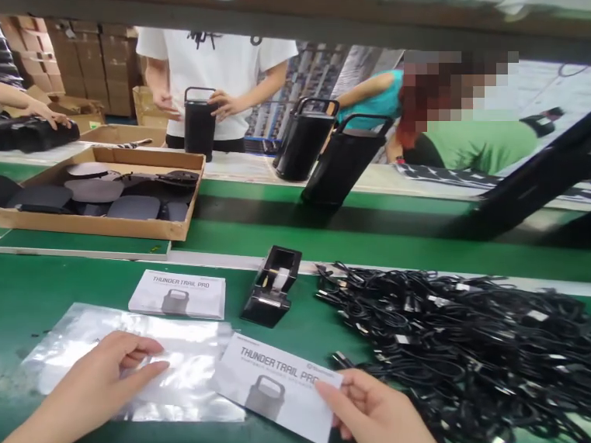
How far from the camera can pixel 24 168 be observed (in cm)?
53.6

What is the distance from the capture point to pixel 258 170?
866mm

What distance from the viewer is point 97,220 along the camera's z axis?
1.042ft

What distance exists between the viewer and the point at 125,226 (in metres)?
0.34

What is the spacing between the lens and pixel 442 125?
5.513 feet

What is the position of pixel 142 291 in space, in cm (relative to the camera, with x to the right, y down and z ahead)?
(-20.3, 12.8, 28.2)

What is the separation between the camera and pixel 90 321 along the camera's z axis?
23.5 centimetres

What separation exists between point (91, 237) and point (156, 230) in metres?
0.12

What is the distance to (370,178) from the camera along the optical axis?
1.03 m

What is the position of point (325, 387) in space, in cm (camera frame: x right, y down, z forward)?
(3.1, 22.4, 25.3)

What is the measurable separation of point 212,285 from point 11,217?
0.37m

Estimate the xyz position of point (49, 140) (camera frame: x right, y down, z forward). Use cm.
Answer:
(-80.2, -37.8, 63.2)

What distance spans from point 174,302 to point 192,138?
2.431 feet

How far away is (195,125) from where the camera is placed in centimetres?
75.5

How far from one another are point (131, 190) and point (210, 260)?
0.802ft

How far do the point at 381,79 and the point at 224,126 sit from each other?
0.69 meters

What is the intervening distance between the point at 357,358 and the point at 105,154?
85.2 cm

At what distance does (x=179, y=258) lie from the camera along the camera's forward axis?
1.265ft
